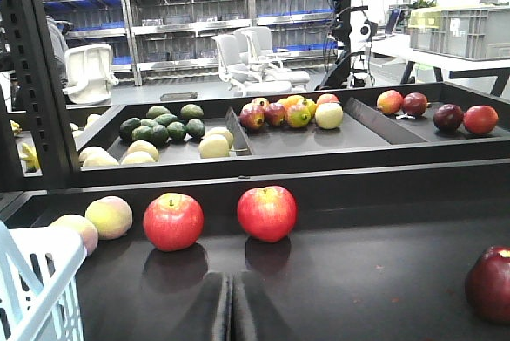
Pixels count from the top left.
How much should the claw move across and up or down to aim at the basket near (17, 329)? -> Left 152 mm, then down 132 mm.
Which way must you shift to be aligned with the handle near (3, 248): left or right? -> Left.
Tell me whether the jaws would still fall short of the handle near (3, 248) once pushed 300 mm along their axis. Return a boolean. -> False
gripper pushed 60 mm where it points... still short of the basket near (17, 329)? Return a boolean. -> True
